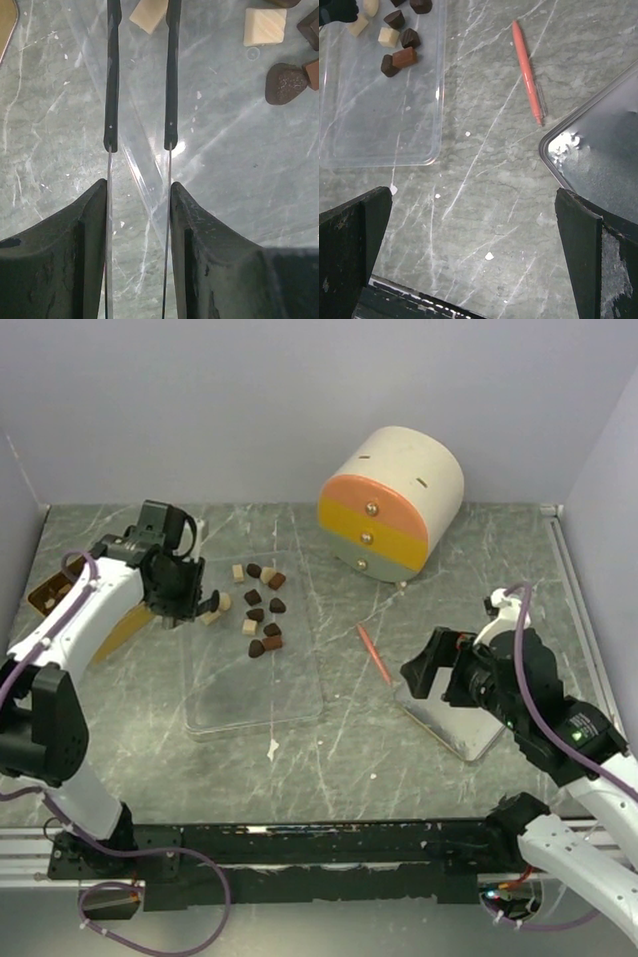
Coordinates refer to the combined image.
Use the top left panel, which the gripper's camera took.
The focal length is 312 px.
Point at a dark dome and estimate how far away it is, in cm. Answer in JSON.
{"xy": [285, 83], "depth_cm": 23.4}
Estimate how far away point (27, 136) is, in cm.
27.1
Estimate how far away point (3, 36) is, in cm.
22.9
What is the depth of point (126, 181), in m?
0.287
